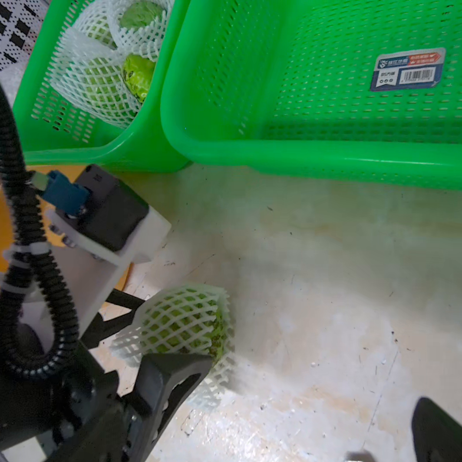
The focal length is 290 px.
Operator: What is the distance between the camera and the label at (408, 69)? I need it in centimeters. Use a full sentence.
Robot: The camera is separated from the label at (408, 69) by 25.0cm.
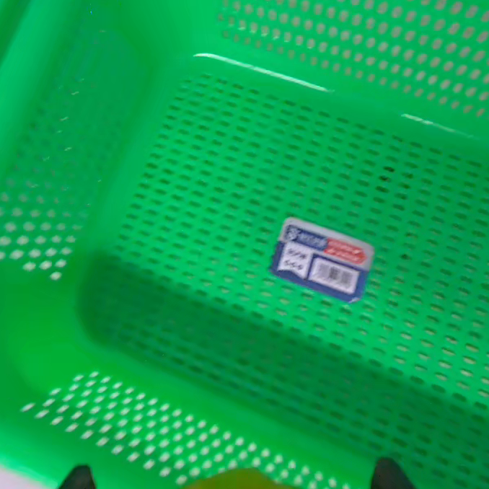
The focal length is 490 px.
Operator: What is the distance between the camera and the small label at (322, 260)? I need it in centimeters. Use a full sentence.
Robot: The camera is separated from the small label at (322, 260) by 28.7cm.
